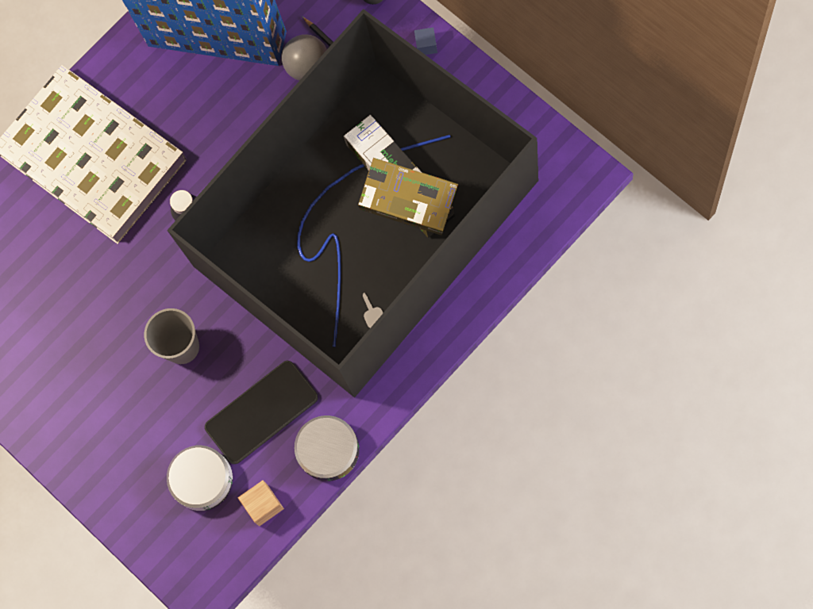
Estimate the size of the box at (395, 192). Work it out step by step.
Real span ~ 11.7 cm
Endpoints: (365, 183), (449, 209)
Span in pixels = sqrt((449 - 365)**2 + (209 - 183)**2) = 88 px
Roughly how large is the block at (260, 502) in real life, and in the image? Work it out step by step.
Real span ~ 4.6 cm
Endpoints: (250, 488), (270, 517)
Span in pixels = sqrt((270 - 250)**2 + (517 - 488)**2) = 35 px
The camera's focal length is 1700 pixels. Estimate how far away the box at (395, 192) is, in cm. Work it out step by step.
Depth = focal length * real span / span in pixels = 1700 * 11.7 / 88 = 226.0 cm
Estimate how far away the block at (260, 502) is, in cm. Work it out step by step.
Depth = focal length * real span / span in pixels = 1700 * 4.6 / 35 = 223.4 cm
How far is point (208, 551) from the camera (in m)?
2.290
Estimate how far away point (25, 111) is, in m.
2.449
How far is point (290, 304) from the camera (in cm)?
236.8
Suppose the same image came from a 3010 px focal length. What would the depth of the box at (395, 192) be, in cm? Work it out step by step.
Depth = focal length * real span / span in pixels = 3010 * 11.7 / 88 = 400.2 cm
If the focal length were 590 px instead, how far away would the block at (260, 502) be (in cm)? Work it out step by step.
Depth = focal length * real span / span in pixels = 590 * 4.6 / 35 = 77.5 cm
